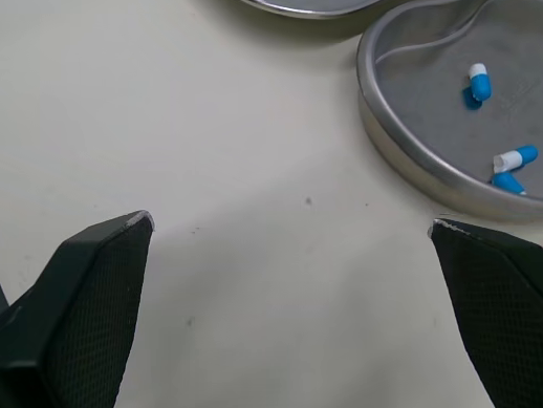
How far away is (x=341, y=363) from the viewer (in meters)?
0.126

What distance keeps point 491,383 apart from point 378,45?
13.6 cm

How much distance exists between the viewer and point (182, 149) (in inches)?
6.17

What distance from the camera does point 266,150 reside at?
0.161m

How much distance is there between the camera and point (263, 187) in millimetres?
154

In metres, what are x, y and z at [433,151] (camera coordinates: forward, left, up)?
(0.141, -0.055, 0.018)

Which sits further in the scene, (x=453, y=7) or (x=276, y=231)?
(x=453, y=7)

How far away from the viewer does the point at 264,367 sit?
12.4cm

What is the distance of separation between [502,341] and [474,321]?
0.010 m

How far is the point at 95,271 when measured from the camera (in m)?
0.067

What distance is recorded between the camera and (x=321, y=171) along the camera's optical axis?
0.160 meters

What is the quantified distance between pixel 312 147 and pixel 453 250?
82 millimetres

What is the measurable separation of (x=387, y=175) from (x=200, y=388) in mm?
103

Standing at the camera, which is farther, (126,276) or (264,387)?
(264,387)

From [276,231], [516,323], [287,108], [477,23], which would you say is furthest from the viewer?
[477,23]

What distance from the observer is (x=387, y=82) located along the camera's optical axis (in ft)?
0.600

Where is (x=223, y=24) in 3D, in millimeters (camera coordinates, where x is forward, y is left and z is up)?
(189, 22, 83)

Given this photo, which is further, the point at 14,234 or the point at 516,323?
the point at 14,234

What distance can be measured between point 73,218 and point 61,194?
0.011 m

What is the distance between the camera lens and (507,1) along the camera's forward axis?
21.0cm

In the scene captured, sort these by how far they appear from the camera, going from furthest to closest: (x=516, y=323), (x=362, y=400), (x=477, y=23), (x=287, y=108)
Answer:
(x=477, y=23)
(x=287, y=108)
(x=362, y=400)
(x=516, y=323)

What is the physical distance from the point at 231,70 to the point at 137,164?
5.9 cm

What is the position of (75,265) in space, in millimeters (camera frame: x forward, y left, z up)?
(66, 32, -10)
